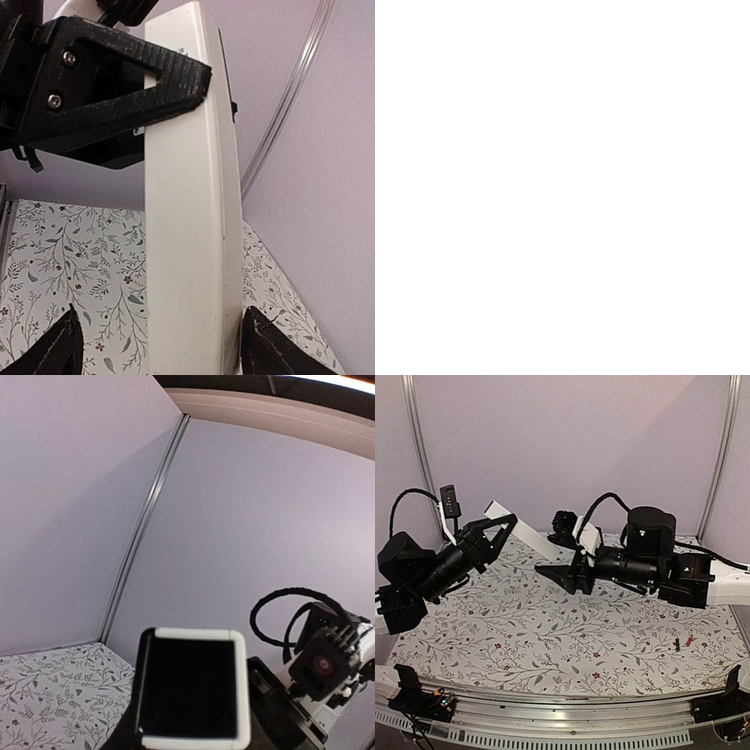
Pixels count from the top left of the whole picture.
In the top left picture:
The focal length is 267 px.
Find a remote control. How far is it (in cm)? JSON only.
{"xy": [191, 227], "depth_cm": 8.3}
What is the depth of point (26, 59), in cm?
9.8
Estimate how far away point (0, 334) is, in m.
0.327
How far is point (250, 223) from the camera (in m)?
0.848
